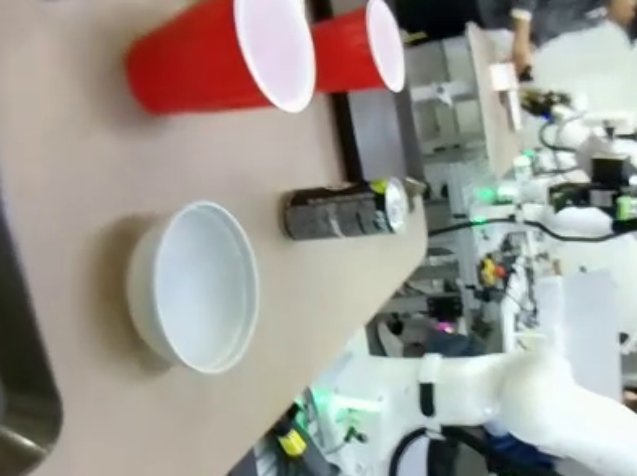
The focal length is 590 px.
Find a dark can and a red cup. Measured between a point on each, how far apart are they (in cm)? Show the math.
Dark can: pixel (359, 209), depth ≈ 53.7 cm
Red cup: pixel (232, 52), depth ≈ 33.0 cm
Offset in the image plane ≈ 12.0 cm
Depth offset = 53.7 - 33.0 = 20.7 cm
Straight-line distance = sqrt(offset in the image plane^2 + depth offset^2) = sqrt(12.0^2 + 20.7^2) = 23.9 cm
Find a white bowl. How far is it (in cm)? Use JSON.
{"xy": [193, 284], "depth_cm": 44.1}
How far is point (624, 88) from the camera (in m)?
3.490
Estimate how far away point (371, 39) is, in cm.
53.4
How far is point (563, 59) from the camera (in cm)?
356.8
